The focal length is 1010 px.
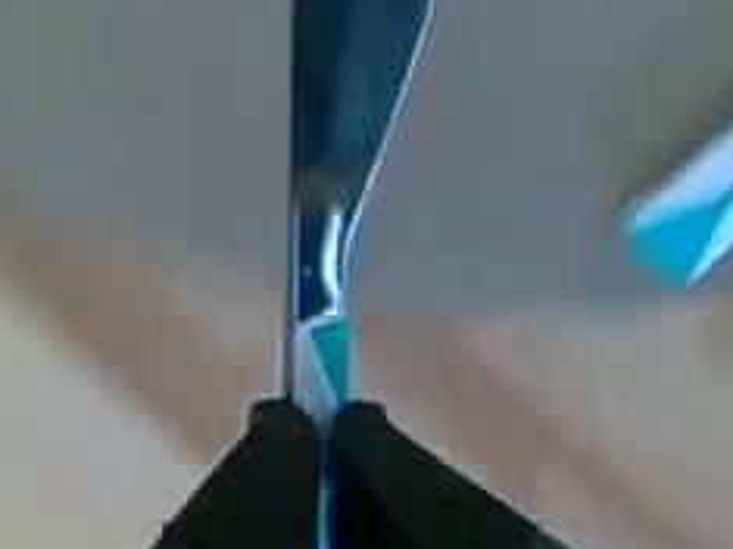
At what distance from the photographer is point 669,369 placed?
19.1 centimetres

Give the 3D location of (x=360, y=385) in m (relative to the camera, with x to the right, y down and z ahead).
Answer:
(-0.002, 0.021, 0.192)

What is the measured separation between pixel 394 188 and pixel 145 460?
7.3 centimetres

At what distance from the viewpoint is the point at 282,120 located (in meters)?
0.178

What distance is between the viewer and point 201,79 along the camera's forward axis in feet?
0.581

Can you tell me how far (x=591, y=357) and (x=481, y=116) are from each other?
0.049m

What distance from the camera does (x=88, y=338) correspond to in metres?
0.190

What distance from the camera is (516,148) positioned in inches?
7.12

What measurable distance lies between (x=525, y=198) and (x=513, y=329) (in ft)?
0.080

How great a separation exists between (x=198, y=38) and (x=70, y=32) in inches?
0.92

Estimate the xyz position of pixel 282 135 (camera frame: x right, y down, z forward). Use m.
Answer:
(-0.016, -0.025, 0.179)

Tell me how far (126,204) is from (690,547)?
0.409 feet

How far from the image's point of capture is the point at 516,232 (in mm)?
185

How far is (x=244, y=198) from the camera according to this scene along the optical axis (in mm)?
182

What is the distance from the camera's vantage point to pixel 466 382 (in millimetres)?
192

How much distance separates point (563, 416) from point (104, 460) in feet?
0.292

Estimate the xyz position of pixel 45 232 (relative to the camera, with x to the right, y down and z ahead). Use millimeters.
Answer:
(-61, -8, 185)

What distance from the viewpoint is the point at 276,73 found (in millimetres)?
177
